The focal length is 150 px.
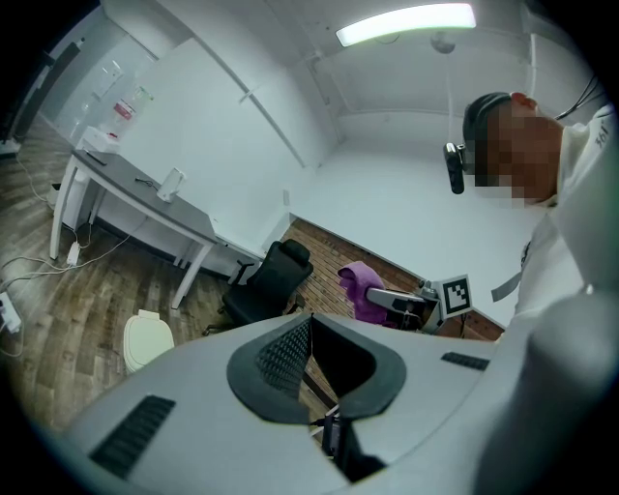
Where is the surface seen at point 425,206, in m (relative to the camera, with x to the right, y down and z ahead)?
(1.080, -0.332, 1.140)

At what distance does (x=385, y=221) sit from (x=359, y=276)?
1.243 m

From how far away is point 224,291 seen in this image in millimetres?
1748

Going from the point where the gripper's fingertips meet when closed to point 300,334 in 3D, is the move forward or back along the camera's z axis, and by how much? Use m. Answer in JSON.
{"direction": "back", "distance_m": 0.021}

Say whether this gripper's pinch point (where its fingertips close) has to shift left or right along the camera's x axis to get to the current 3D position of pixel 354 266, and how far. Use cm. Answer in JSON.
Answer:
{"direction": "right", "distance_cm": 8.5}

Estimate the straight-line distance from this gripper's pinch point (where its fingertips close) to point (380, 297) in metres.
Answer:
0.182

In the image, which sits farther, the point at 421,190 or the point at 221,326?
the point at 421,190

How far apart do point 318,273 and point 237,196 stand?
1331mm

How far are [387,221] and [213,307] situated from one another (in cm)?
198.2

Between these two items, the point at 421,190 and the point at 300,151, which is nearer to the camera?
the point at 421,190

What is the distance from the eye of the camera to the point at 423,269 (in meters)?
0.974

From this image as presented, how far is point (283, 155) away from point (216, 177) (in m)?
0.928

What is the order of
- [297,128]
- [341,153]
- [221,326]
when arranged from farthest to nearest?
[341,153] > [297,128] > [221,326]

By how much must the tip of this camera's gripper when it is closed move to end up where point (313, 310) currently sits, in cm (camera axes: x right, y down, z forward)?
(4.1, 65.9, 132.0)

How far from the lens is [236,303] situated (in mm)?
1011

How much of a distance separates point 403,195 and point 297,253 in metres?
1.239

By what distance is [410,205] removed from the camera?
122.5cm

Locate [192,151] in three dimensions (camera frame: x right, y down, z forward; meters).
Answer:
(-1.184, -0.928, 1.119)

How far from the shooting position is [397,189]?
4.480 ft

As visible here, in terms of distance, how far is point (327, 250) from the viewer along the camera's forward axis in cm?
166.6

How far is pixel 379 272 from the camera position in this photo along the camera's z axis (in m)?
1.279

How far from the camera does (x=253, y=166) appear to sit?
5.346 feet

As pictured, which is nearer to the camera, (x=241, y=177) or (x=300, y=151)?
(x=241, y=177)

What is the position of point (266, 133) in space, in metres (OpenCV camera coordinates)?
(-0.527, -1.341, 1.538)

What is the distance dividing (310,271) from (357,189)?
1.090 meters

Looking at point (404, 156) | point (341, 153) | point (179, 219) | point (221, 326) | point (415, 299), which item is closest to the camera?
point (415, 299)

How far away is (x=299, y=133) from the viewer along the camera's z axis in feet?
5.853
